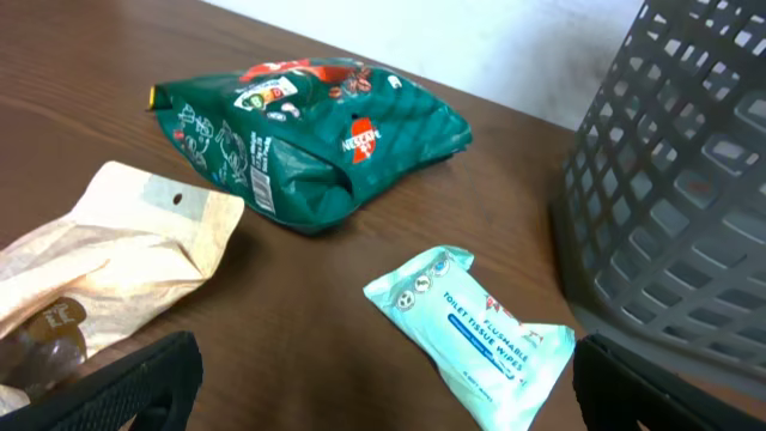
If the beige pouch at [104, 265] should be pushed toward the light blue wipes packet at [500, 357], do the fingers go on its right or left side in the camera image?
Answer:
left
Turn this photo 90° to the right: does the light blue wipes packet at [500, 357] end up below or above the beige pouch?
Answer:
below
